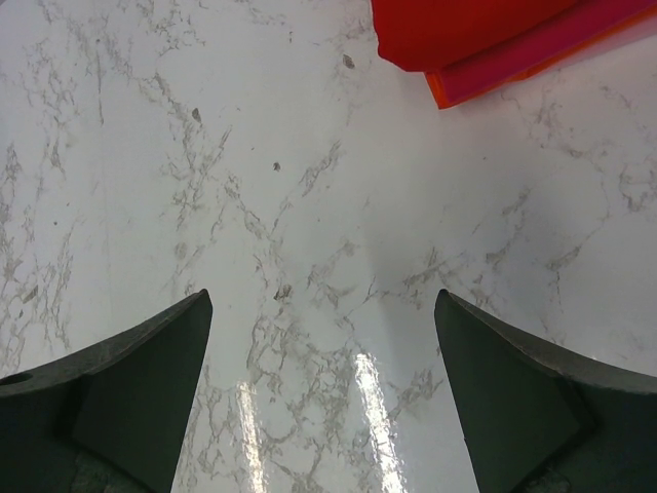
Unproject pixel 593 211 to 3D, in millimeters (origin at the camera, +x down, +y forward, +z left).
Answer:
(-16, 180, -121)

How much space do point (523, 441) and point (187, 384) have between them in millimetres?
95

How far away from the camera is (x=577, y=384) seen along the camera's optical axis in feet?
0.22

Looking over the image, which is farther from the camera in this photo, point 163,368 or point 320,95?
point 320,95

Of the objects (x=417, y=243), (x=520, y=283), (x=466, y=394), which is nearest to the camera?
(x=466, y=394)

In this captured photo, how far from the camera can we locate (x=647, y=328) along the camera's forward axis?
165 mm

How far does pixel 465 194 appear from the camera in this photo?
8.16 inches

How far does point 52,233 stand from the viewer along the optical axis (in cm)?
37.4

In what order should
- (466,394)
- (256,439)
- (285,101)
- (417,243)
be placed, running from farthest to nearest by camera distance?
(285,101)
(256,439)
(417,243)
(466,394)

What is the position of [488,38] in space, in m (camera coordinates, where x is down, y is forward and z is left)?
(-0.083, 0.157, -0.064)

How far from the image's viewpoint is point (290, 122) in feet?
0.88

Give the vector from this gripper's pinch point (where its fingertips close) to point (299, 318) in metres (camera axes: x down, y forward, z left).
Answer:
(0.022, 0.090, 0.014)

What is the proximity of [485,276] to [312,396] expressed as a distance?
0.378 ft

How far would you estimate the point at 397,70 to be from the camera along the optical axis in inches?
9.30

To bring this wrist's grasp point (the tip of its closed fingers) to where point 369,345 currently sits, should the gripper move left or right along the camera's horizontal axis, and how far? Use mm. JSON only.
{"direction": "right", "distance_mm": 25}

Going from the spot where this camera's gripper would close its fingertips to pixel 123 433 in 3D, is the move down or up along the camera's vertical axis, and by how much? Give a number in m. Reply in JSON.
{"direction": "down", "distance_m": 0.020}

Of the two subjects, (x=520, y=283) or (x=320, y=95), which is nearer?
(x=520, y=283)

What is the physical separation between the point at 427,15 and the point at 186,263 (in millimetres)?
219

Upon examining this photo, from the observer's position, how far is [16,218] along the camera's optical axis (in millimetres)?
409

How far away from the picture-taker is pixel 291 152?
0.861ft

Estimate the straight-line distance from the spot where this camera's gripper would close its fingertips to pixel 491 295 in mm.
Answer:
93

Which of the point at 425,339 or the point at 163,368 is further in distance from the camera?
the point at 425,339

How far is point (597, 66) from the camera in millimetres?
189

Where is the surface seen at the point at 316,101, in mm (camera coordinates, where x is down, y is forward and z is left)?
(-95, 260, 6)

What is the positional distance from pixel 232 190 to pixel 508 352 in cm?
22.7

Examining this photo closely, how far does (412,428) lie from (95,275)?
280 millimetres

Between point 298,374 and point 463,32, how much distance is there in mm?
189
